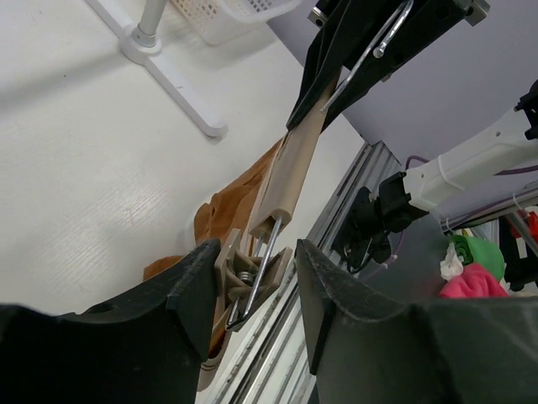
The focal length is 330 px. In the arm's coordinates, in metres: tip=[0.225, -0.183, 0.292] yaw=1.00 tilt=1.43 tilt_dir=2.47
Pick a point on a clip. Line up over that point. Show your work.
Clip: pixel (253, 273)
Where the gripper would land: (258, 242)
Offset right in the image ≈ -0.002 m
Offset up in the image ≈ -0.014 m
Image right, in the arm's axes = (cos(yaw), sin(yaw)) = (cos(1.00), sin(1.00)) = (0.540, 0.841)
Image up, in the arm's axes = (-sin(yaw), cos(yaw)) = (-0.841, 0.540)
Move = offset right × image right + offset up × image up = -0.002 × (0.540, 0.841) + (-0.014) × (-0.841, 0.540) = (0.011, -0.009) m
New position = tip + move = (0.225, -0.183) + (0.011, -0.009) = (0.236, -0.192) m
Length of the move = √(0.011² + (-0.009)²) = 0.014 m
Already lined up (within 0.02 m)? 0.014 < 0.02, so yes
